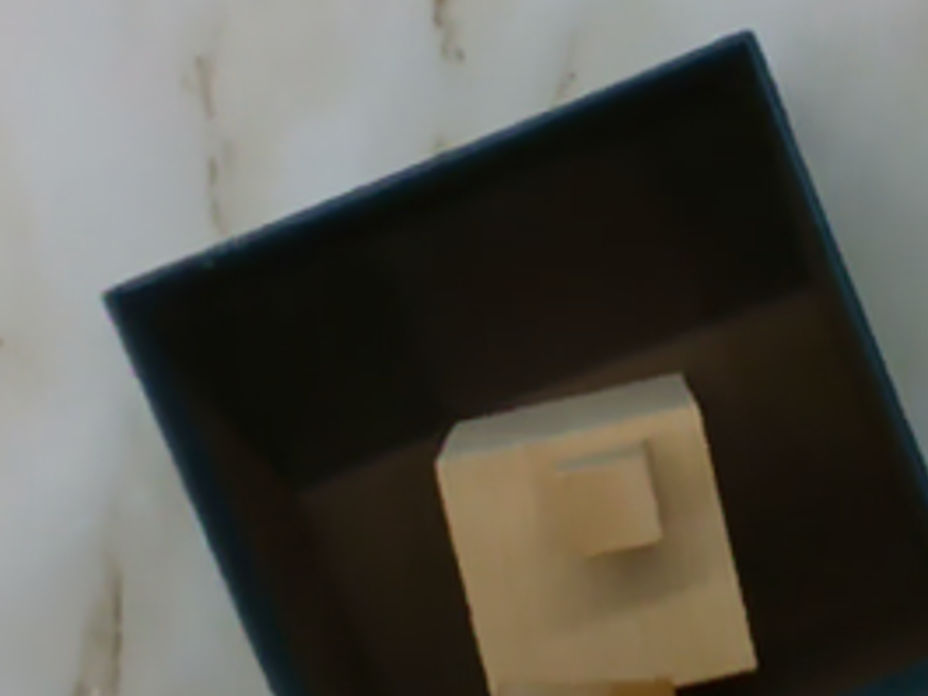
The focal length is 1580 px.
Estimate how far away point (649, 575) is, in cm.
33.7
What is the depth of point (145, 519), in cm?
40.4
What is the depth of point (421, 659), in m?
0.41
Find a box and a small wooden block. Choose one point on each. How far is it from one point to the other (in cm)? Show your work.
Box: pixel (586, 257), depth: about 39.5 cm
Small wooden block: pixel (604, 505), depth: about 32.1 cm
Gap in the image plane: about 5.4 cm
Depth gap = 39.5 - 32.1 = 7.4 cm
Straight-line distance = sqrt(gap in the image plane^2 + depth gap^2) = sqrt(5.4^2 + 7.4^2) = 9.2 cm
